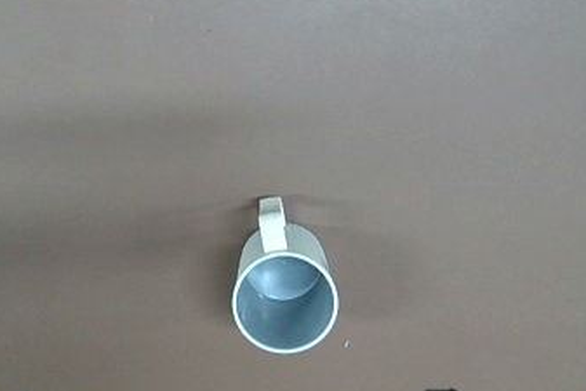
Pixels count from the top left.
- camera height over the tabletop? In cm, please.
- The camera is at 57.9 cm.
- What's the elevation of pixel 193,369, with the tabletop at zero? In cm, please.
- Its height is 0.0 cm.
